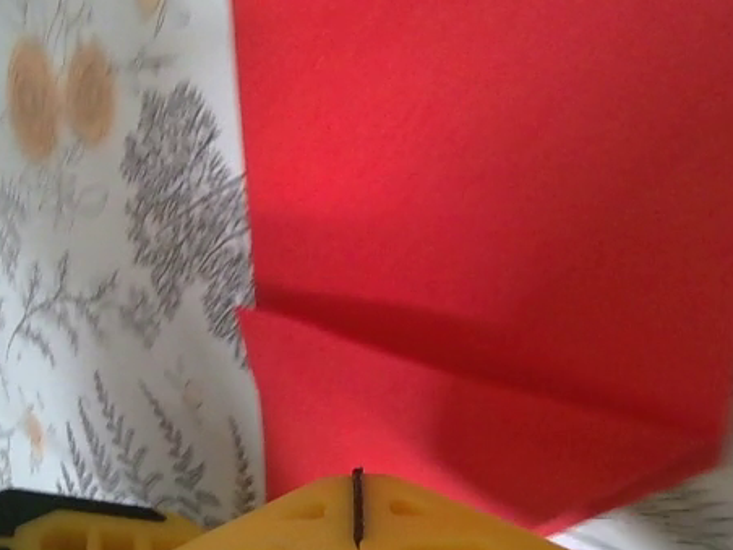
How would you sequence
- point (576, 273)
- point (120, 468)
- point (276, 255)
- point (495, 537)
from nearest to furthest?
point (495, 537), point (576, 273), point (276, 255), point (120, 468)

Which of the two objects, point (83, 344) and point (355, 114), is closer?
point (355, 114)

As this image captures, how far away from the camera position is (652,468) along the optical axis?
88 millimetres

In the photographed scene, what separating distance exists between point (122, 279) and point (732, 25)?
160 millimetres

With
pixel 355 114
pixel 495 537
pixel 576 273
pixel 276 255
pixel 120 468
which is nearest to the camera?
pixel 495 537

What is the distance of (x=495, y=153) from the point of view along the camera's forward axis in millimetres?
98

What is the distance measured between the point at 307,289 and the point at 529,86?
0.061 metres

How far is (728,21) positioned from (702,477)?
5.8 centimetres

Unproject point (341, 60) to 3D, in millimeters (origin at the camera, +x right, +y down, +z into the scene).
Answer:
(-5, -39, 115)

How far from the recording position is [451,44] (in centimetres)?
10.0

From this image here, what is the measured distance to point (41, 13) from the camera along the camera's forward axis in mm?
191

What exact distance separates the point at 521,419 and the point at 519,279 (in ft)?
0.072

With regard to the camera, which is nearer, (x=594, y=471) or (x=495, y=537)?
(x=495, y=537)

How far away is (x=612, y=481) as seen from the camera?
0.092m

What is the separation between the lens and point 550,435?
97 millimetres

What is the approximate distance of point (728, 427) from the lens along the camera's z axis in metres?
0.083

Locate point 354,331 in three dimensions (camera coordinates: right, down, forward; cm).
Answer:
(-0.2, 1.1, 12.3)

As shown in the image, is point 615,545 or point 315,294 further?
point 315,294

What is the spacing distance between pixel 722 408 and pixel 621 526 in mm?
25

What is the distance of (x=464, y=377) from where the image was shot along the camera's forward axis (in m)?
0.107

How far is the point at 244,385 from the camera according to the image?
0.497ft

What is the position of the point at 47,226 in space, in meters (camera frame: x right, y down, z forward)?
(-0.109, -0.017, 0.212)
